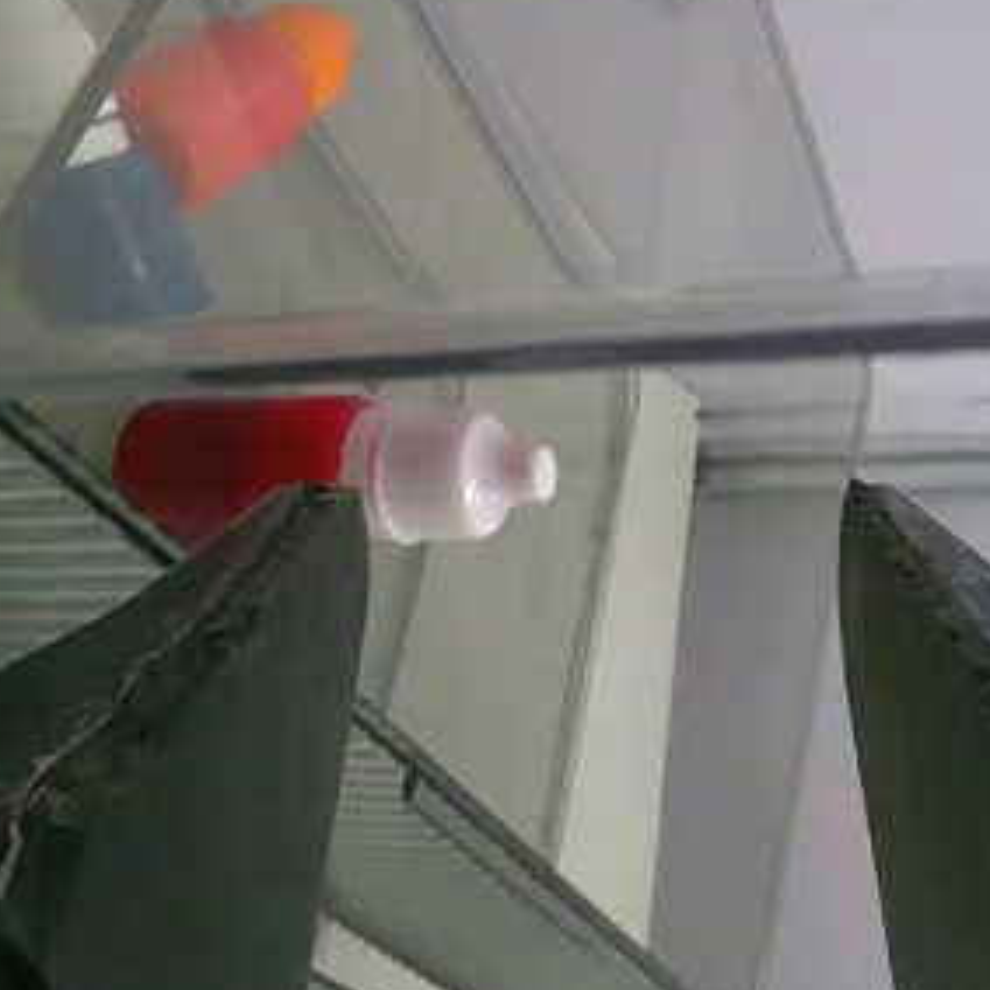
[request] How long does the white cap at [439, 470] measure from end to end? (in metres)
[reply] 0.025 metres
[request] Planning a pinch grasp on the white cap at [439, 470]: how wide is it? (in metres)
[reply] 0.016 metres
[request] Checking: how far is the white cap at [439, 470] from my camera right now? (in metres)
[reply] 0.184 metres
